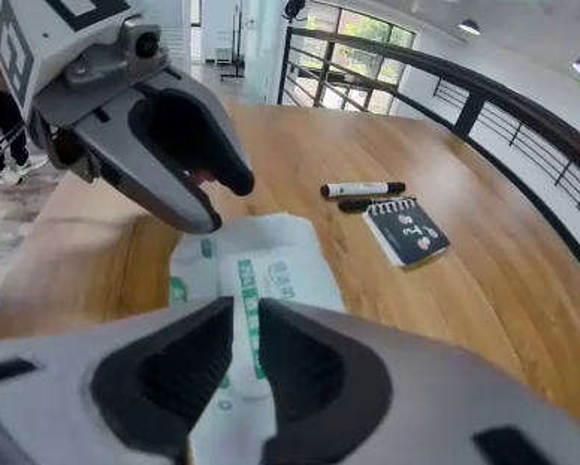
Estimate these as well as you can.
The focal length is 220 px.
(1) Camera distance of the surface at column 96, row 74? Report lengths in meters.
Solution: 0.072 m
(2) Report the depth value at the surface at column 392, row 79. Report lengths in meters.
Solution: 4.906 m
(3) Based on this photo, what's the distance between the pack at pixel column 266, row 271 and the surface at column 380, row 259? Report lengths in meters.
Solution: 0.144 m
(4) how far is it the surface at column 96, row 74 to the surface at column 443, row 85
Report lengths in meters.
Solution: 7.411 m
